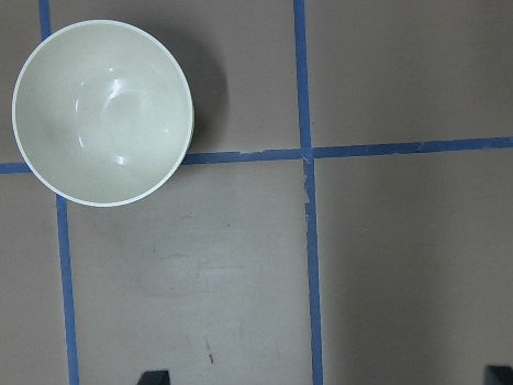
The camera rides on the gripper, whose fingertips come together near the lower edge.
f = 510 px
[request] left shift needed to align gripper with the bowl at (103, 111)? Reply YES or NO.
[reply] YES
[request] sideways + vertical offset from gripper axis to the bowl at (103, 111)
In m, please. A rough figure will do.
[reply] 0.18 left / 0.10 up
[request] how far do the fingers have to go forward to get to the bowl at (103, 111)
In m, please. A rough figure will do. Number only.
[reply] 0.33
